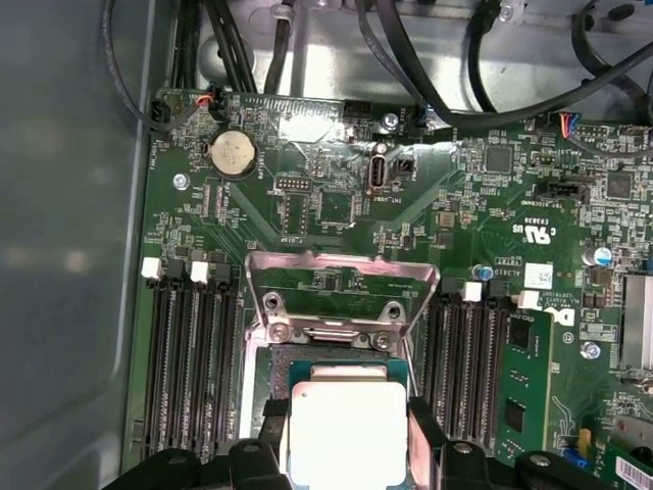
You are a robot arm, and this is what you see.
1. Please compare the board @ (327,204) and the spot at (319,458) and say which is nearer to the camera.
spot at (319,458)
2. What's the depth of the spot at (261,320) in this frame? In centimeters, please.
18.2
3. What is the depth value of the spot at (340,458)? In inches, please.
5.6
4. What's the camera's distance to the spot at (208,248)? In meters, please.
0.186
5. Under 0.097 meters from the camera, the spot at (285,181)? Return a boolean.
false
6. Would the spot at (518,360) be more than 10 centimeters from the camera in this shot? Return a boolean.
true
